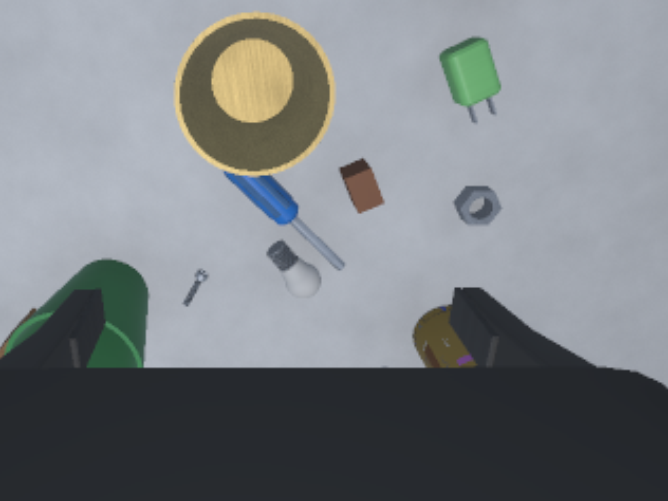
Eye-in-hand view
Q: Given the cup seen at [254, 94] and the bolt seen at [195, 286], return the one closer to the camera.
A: The cup
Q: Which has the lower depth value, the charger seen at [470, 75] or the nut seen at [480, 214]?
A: The charger
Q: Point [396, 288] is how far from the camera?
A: 42.1 cm
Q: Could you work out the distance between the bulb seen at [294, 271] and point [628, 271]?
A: 26.2 cm
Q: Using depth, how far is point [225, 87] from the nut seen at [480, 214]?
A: 20.5 cm
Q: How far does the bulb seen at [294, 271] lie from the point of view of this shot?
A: 37.3 cm
